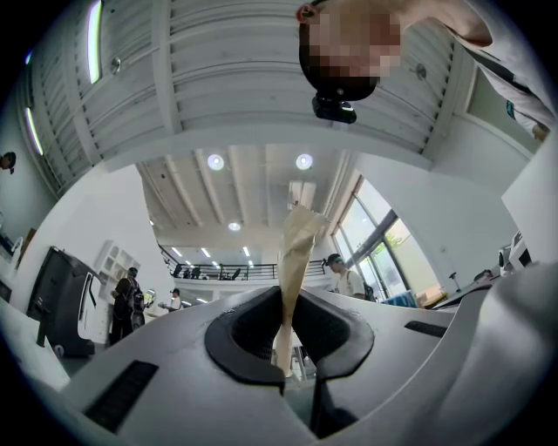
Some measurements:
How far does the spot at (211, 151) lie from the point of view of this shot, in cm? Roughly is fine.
412 centimeters.
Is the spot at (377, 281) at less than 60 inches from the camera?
No
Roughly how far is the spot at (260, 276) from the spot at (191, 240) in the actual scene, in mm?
roughly 3964 millimeters
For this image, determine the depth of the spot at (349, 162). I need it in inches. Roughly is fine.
Roughly 144 inches.
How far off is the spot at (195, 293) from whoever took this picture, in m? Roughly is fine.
I'd estimate 4.98 meters.
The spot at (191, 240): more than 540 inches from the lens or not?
No
